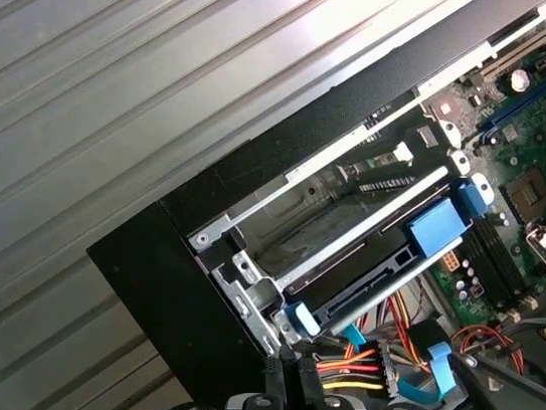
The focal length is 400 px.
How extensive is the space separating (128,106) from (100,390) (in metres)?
0.24

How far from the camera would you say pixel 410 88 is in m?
0.18

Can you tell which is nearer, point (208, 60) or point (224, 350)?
point (224, 350)

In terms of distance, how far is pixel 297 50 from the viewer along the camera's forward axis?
355 millimetres

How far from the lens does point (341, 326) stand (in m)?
0.20

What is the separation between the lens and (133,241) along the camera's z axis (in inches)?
6.34

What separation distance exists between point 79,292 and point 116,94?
167 mm

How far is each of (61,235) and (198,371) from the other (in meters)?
0.22

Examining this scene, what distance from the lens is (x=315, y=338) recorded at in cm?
19.4

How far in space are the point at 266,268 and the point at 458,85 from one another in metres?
0.24

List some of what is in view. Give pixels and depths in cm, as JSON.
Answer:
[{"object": "drive cage", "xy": [247, 267], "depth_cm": 18.4}, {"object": "blue carrier", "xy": [437, 226], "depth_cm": 20.1}]

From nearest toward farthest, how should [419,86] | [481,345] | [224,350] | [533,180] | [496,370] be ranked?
[224,350]
[419,86]
[496,370]
[481,345]
[533,180]

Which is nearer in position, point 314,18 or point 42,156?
point 42,156

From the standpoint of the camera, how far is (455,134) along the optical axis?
201 mm

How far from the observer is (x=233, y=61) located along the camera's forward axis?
346 millimetres

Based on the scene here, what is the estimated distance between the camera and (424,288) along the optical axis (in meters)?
0.36

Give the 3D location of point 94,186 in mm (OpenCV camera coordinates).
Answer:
(-148, -15, 326)

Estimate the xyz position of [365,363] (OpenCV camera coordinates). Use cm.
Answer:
(4.0, 6.9, 17.1)
